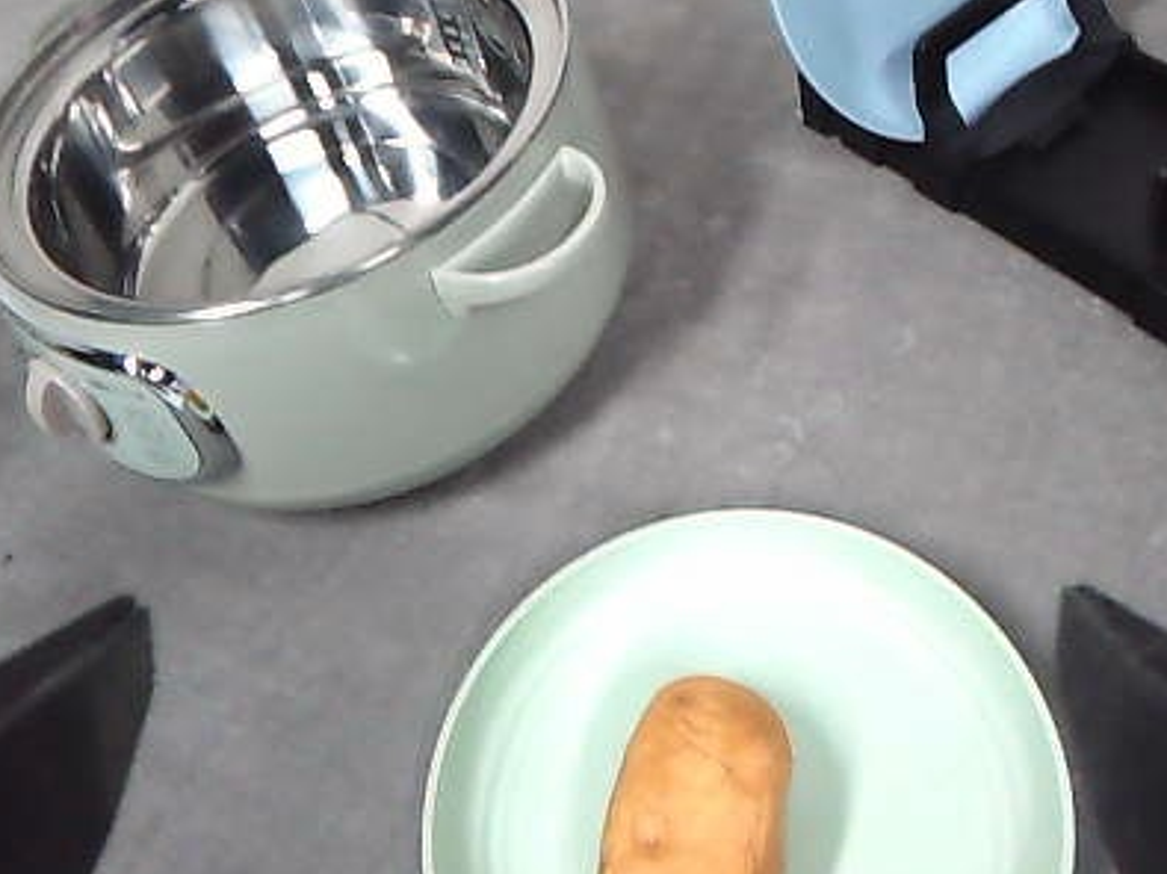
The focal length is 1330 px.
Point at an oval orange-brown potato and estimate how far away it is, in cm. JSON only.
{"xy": [692, 834], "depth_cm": 38.0}
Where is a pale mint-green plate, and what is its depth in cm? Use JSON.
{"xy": [932, 733], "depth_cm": 43.1}
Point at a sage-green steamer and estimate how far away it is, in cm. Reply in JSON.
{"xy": [344, 320], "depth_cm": 44.4}
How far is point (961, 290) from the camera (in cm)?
55.6
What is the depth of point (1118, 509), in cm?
47.8
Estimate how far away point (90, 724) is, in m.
0.11
